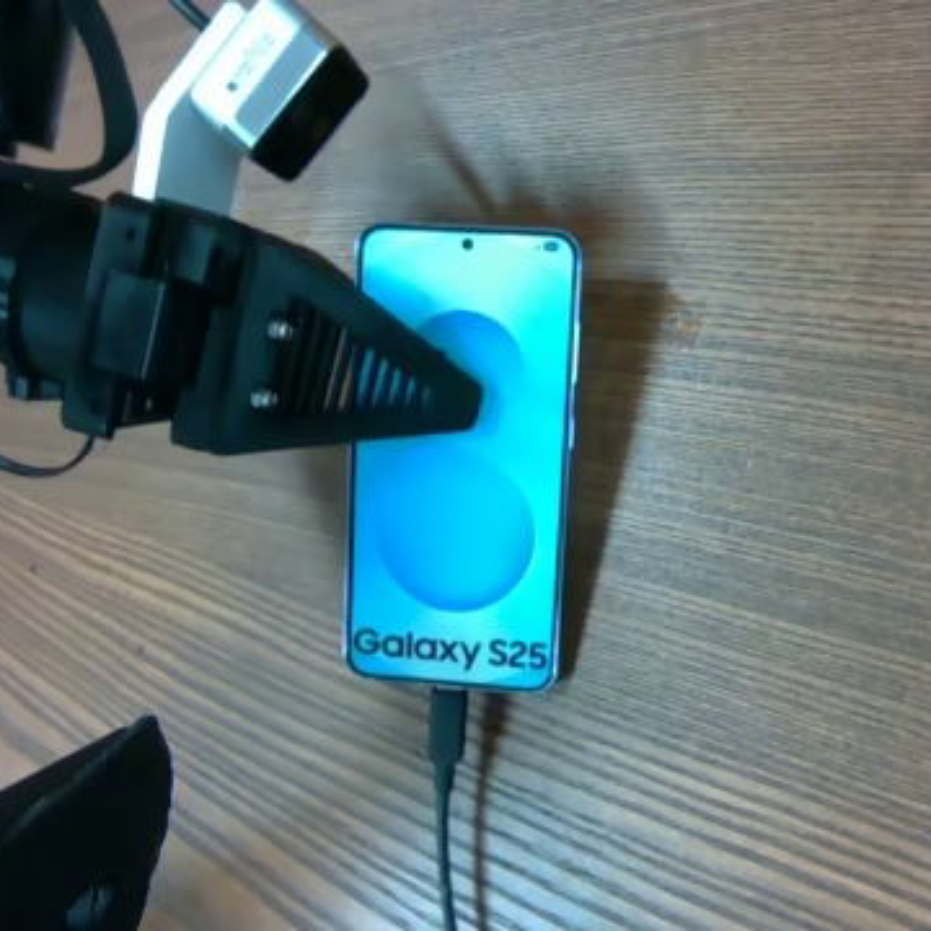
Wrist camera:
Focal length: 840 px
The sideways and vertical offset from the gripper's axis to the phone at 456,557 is 0.038 meters to the left and 0.065 meters down.
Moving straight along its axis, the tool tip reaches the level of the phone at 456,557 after 0.155 meters.
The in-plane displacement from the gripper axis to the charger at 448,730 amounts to 0.043 meters to the left and 0.126 meters down.
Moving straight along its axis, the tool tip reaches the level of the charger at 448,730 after 0.145 meters.
